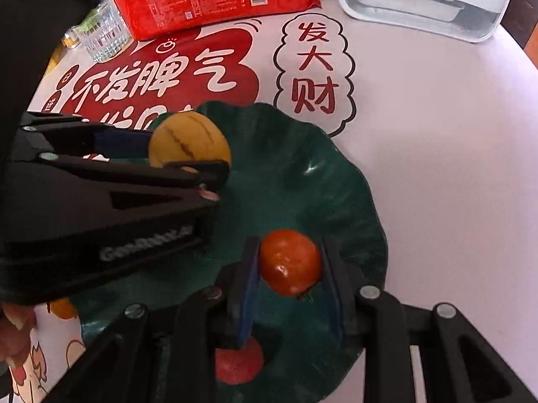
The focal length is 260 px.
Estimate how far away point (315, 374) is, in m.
0.111
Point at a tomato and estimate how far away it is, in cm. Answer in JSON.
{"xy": [289, 258], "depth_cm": 10.3}
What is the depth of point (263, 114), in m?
0.192
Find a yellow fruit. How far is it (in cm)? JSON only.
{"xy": [186, 136], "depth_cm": 14.0}
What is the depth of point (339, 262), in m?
0.095
